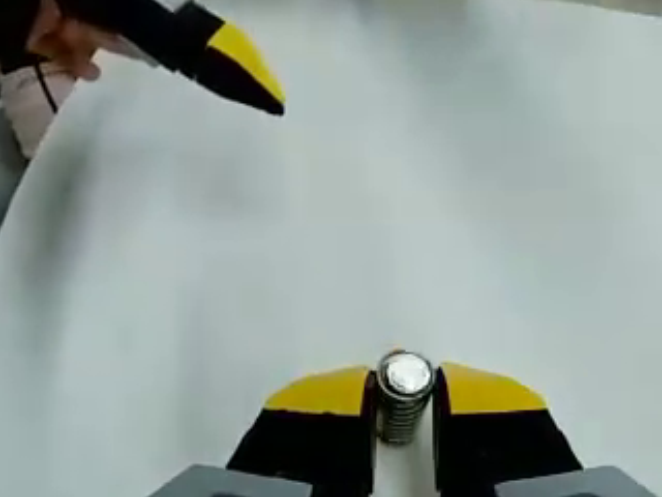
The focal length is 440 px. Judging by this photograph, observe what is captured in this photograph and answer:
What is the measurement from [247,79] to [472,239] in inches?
5.14

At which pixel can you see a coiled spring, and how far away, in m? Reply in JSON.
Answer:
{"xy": [404, 396], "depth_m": 0.116}

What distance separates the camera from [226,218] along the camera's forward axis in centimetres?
21.6

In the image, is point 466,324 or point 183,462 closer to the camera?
point 183,462

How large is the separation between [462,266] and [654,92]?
0.30 metres

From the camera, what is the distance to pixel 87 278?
191mm

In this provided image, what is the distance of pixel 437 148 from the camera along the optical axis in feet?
0.82

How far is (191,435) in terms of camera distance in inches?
5.93

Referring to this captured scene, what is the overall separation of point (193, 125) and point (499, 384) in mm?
237

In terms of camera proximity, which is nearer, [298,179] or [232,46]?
[232,46]

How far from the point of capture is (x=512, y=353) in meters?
0.17

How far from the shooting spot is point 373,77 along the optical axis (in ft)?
0.98

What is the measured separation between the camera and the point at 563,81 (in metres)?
0.31

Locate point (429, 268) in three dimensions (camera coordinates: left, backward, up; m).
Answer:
(-0.045, -0.198, -0.009)

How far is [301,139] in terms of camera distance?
0.25 m

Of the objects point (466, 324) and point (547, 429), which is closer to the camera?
point (547, 429)

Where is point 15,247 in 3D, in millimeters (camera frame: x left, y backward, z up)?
(177, -199, -8)

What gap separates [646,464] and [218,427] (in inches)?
6.75
